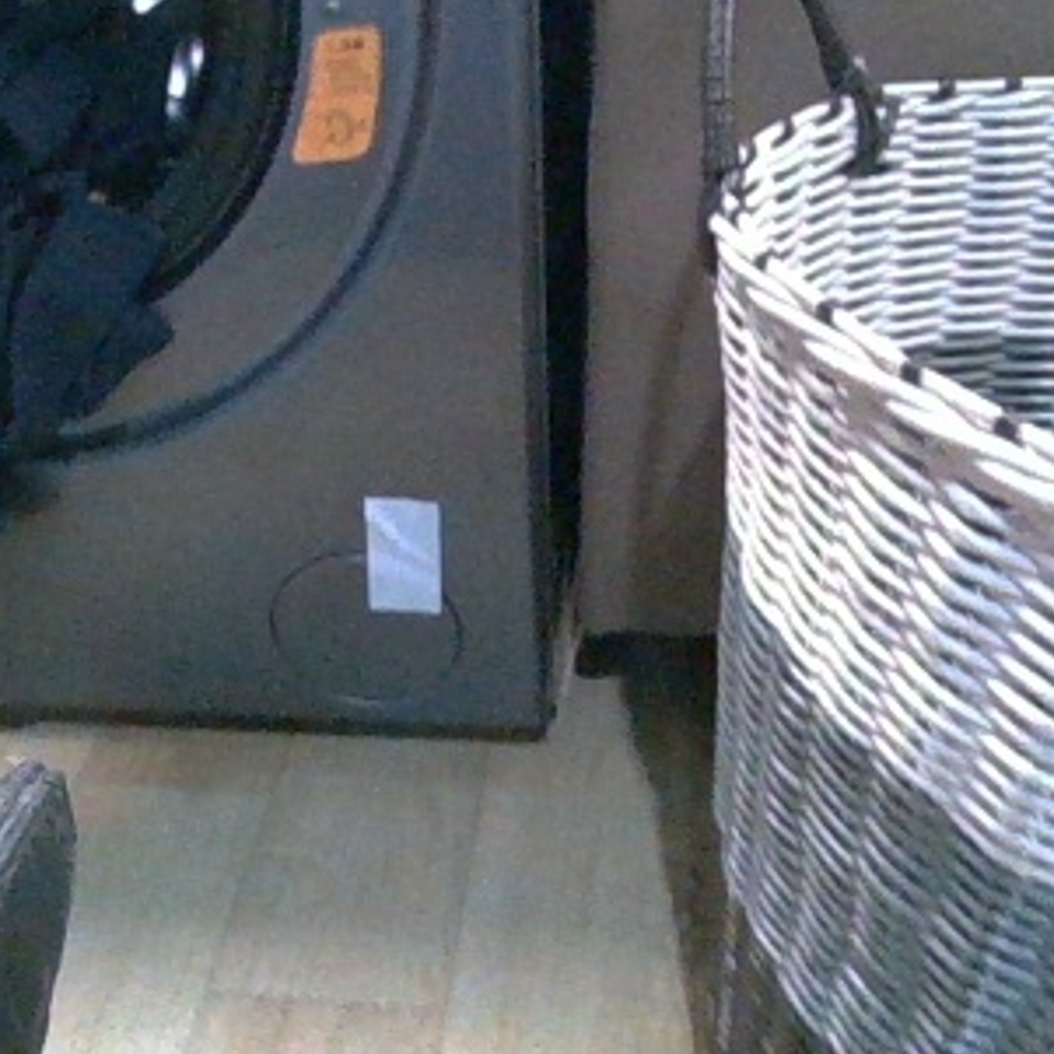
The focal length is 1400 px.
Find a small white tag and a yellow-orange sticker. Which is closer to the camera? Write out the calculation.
Small white tag: pixel (400, 527), depth ~ 71.1 cm
Yellow-orange sticker: pixel (337, 131), depth ~ 62.2 cm
Comparison: 62.2 < 71.1
Closer to the camera: yellow-orange sticker
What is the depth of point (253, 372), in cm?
68.0
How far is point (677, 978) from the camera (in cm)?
70.7
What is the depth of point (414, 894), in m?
0.753
